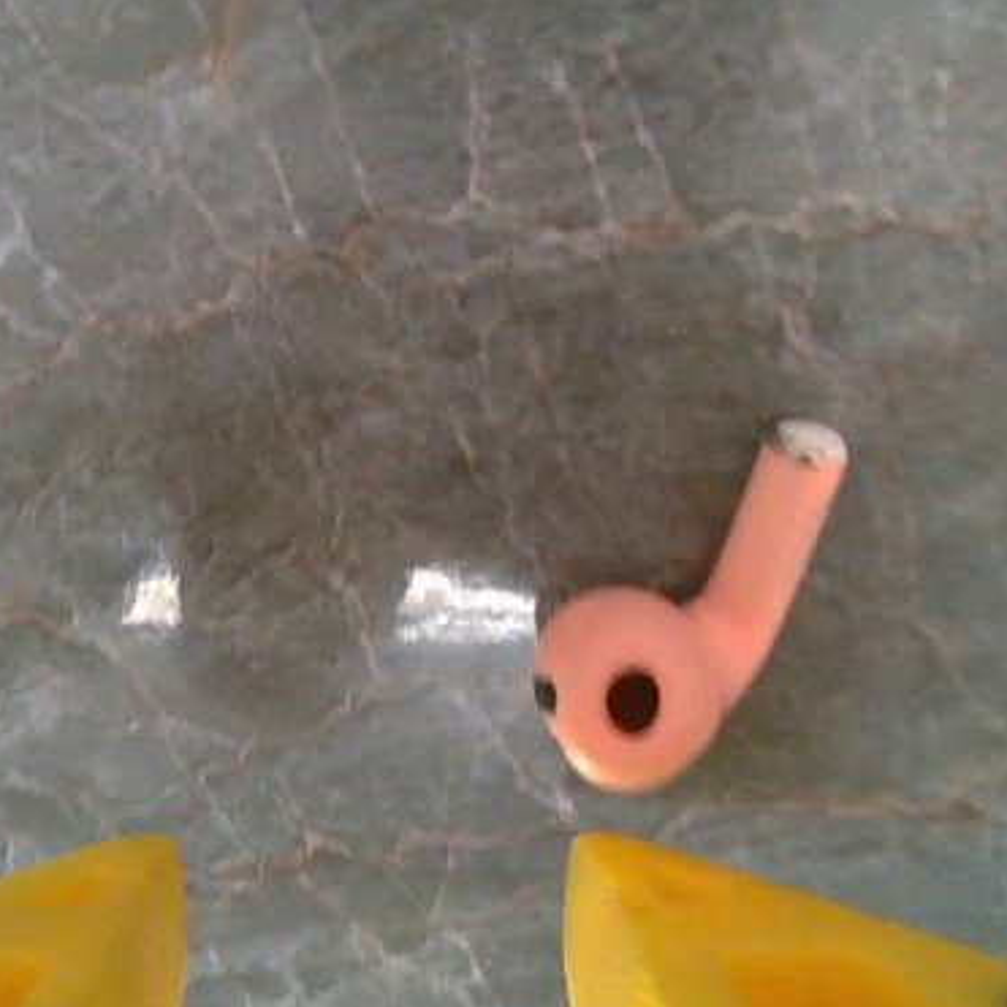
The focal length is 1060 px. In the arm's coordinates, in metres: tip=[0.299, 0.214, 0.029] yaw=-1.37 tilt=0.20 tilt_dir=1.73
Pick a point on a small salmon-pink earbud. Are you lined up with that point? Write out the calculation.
Small salmon-pink earbud: at (641, 677)
Going straight down, the gripper lands at: (401, 785)
Error right in the image: about 0.021 m
Error up in the image: about 0.019 m
Image right, in the arm's axes = (cos(yaw), sin(yaw)) = (cos(-1.37), sin(-1.37)) = (0.199, -0.980)
Image up, in the arm's axes = (-sin(yaw), cos(yaw)) = (0.980, 0.199)
Move = error right * image right + error up * image up = 0.021 * (0.199, -0.980) + 0.019 * (0.980, 0.199) = (0.023, -0.017) m
New position = tip + move = (0.299, 0.214) + (0.023, -0.017) = (0.322, 0.197) m
Length of the move = sqrt(0.023^2 + (-0.017)^2) = 0.029 m
Lined up (within 0.02 m)? 0.029 >= 0.02, so no
